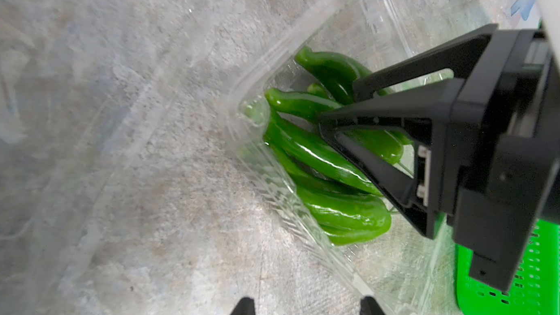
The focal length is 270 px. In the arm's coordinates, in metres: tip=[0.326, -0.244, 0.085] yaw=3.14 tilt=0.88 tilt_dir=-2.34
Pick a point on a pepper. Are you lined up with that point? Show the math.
Pepper: pixel (302, 143)
Going straight down, the gripper lands at: (225, 264)
Error right in the picture ≈ 0.034 m
Error up in the picture ≈ 0.062 m
Picture right, in the arm's axes = (cos(yaw), sin(yaw)) = (cos(3.14), sin(3.14)) = (-1.000, 0.002)
Picture up, in the arm's axes = (-sin(yaw), cos(yaw)) = (-0.002, -1.000)
Move = error right * picture right + error up * picture up = 0.034 * (-1.000, 0.002) + 0.062 * (-0.002, -1.000) = (-0.034, -0.062) m
New position = tip + move = (0.326, -0.244) + (-0.034, -0.062) = (0.292, -0.306) m
Length of the move = sqrt((-0.034)^2 + (-0.062)^2) = 0.071 m
Lined up (within 0.02 m)? 0.071 >= 0.02, so no
